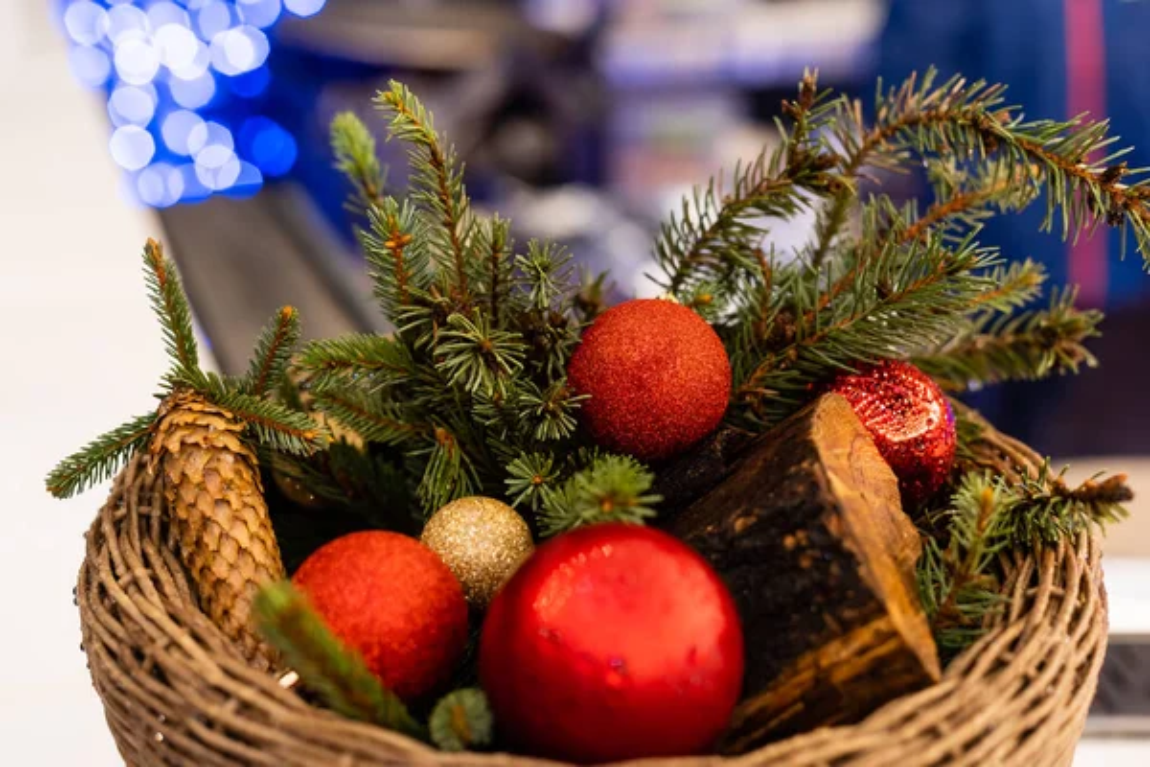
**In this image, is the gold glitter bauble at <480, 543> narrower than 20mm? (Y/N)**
N

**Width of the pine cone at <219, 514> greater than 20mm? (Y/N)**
Y

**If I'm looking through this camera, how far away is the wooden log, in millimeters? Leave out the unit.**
493

